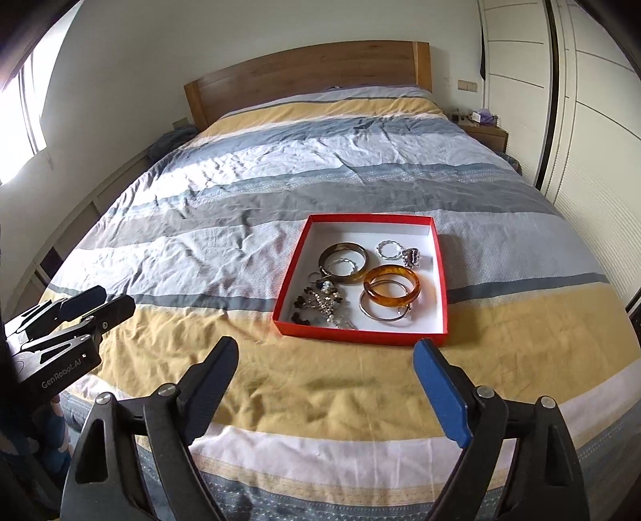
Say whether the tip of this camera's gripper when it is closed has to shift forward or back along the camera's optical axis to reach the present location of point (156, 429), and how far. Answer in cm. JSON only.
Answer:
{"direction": "back", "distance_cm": 8.1}

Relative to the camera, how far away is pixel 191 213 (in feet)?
1.911

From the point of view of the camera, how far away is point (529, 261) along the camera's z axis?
312 mm

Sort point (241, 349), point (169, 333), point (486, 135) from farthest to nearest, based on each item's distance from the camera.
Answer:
point (486, 135) → point (169, 333) → point (241, 349)

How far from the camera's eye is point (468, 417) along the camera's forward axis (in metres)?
0.060

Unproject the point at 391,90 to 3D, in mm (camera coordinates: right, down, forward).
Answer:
(401, -1130, 1183)

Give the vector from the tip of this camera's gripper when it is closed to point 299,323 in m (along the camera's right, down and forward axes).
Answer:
(-0.036, 0.029, 0.184)

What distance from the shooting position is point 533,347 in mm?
221

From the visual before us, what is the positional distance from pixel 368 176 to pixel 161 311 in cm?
53.5

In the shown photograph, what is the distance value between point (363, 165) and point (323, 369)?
0.547 meters

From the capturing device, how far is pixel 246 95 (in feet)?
4.648

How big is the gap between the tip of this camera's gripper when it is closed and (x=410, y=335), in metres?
0.150

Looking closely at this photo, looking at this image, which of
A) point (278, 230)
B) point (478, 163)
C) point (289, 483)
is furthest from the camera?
point (478, 163)

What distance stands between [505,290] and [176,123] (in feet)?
7.949

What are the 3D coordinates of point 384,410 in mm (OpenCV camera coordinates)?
(61, 143, 223)

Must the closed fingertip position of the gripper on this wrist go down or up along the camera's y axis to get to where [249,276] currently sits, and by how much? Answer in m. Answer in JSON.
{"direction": "up", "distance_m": 0.031}

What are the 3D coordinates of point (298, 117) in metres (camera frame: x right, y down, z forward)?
(-0.155, -0.857, 1.164)

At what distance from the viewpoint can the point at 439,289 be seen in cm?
30.6

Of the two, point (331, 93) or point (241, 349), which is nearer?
point (241, 349)

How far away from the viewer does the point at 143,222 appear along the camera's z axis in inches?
24.68

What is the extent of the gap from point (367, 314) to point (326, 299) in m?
0.058

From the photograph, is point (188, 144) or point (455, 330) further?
point (188, 144)

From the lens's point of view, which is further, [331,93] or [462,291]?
[331,93]

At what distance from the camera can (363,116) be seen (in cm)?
106.2

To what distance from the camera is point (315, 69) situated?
1283mm

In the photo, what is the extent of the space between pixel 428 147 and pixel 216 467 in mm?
938

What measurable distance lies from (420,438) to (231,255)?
41.0 centimetres
